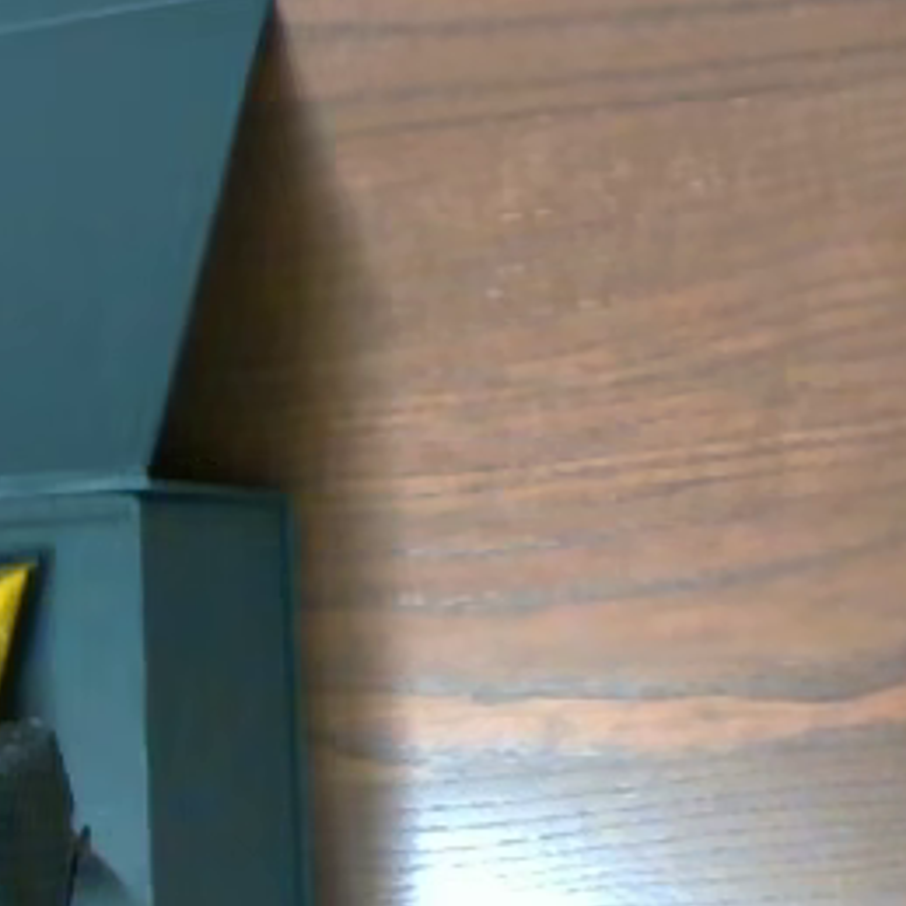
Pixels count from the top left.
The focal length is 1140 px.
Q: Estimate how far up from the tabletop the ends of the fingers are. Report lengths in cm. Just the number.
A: 23.5
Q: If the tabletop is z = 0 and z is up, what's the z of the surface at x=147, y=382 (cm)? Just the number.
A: 7.1
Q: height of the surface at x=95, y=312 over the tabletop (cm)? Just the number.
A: 6.0
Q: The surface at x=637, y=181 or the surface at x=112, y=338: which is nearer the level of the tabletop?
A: surface at x=637, y=181
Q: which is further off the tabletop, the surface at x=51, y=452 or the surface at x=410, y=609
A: surface at x=51, y=452
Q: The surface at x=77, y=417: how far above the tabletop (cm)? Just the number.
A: 7.5
